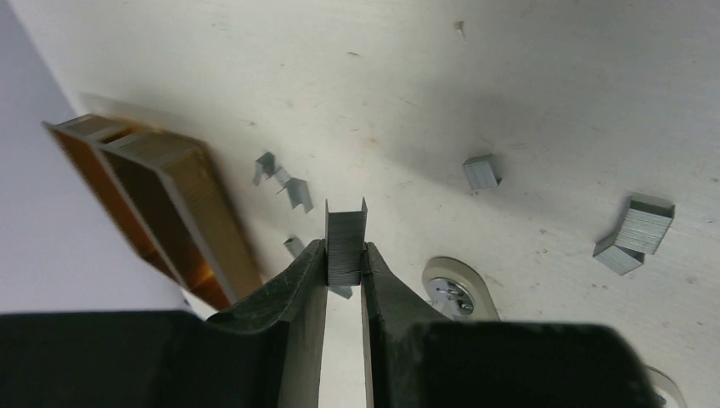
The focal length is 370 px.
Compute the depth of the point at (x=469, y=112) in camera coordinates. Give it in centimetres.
14.5 cm

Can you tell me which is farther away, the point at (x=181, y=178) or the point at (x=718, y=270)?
the point at (x=181, y=178)

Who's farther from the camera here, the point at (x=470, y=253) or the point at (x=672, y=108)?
the point at (x=470, y=253)

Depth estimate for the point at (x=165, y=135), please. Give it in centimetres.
32.6 cm

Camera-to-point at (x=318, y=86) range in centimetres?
18.5 cm

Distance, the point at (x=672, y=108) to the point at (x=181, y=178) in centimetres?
26.9 cm

